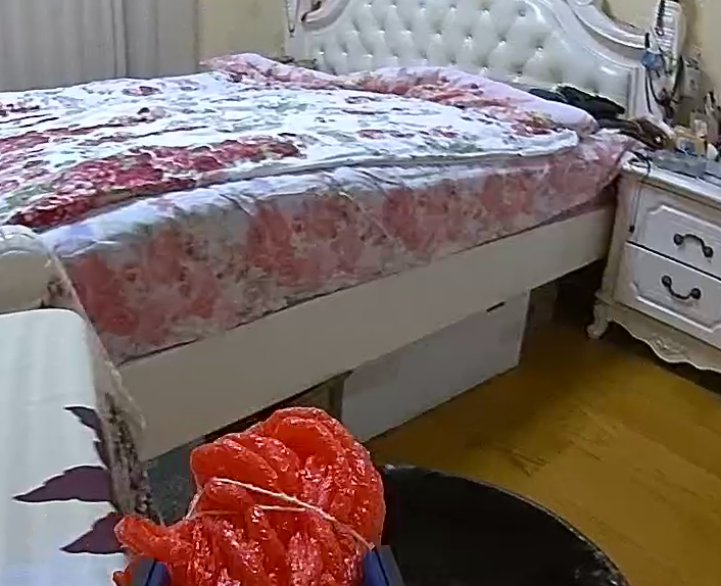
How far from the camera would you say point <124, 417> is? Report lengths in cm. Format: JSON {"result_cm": 46.8}
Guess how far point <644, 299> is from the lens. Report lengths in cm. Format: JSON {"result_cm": 171.2}
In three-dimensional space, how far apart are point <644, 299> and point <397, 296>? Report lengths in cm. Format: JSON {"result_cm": 94.7}
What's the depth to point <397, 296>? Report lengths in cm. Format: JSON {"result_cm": 115.5}
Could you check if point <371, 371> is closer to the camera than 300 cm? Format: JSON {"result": true}
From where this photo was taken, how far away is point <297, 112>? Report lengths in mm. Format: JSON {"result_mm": 1394}
